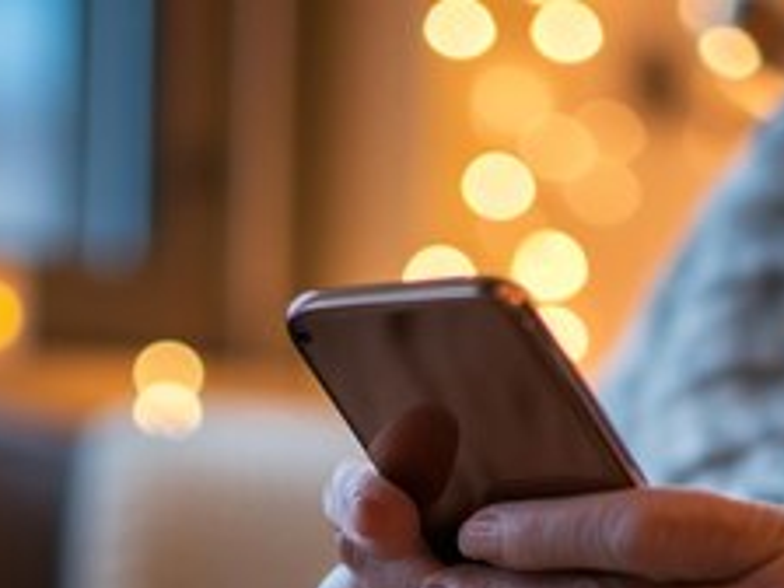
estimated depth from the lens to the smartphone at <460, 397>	725 mm
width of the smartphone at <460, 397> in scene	65 mm
